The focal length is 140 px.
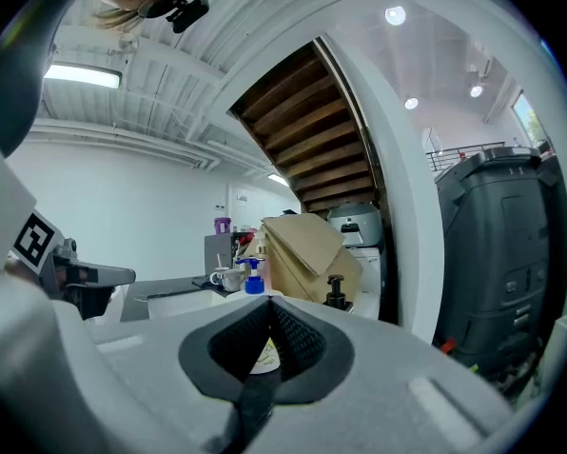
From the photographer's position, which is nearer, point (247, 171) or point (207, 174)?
point (207, 174)

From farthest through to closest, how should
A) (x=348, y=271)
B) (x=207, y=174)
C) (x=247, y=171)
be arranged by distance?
(x=247, y=171) > (x=207, y=174) > (x=348, y=271)

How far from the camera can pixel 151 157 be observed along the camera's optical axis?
1687 millimetres

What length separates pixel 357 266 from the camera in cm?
73.9

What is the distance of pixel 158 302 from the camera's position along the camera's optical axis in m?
0.416

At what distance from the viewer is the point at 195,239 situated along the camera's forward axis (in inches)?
86.52

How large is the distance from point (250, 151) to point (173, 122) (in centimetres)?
141.8

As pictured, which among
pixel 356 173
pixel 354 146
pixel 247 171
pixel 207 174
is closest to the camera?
pixel 354 146

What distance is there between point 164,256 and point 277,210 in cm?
277.9

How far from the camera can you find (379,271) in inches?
31.67

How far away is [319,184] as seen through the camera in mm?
2139

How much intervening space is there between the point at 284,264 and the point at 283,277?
4.9 cm

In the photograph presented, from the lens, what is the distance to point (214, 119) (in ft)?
4.745

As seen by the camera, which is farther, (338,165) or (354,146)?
(338,165)

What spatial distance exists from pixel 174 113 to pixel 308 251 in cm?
241.9

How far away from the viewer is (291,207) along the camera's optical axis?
169.16 inches

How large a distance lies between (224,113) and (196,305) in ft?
6.453

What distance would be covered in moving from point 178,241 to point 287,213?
181.5cm

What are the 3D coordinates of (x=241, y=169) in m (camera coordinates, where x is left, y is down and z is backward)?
(0.960, -1.314, -3.074)

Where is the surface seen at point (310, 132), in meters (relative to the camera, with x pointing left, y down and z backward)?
(-0.350, -1.171, -1.596)

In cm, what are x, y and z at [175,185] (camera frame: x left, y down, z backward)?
(181.6, -71.4, -200.6)

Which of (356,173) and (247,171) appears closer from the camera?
(356,173)

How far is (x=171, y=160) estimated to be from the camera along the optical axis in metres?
1.955
